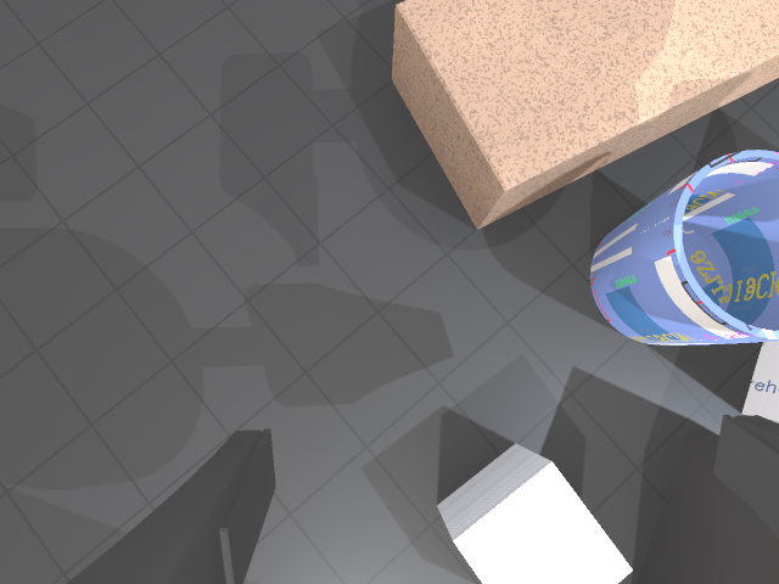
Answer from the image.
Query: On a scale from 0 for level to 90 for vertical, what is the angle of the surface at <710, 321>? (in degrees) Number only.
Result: 90
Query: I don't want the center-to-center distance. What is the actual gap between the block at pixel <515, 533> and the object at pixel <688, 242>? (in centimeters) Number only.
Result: 5.4
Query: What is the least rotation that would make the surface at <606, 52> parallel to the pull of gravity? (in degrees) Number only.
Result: 90
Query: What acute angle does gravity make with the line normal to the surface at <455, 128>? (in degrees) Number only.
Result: 90
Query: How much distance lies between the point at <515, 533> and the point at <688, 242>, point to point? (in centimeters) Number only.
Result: 12.1
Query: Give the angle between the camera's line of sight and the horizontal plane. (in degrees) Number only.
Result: 80
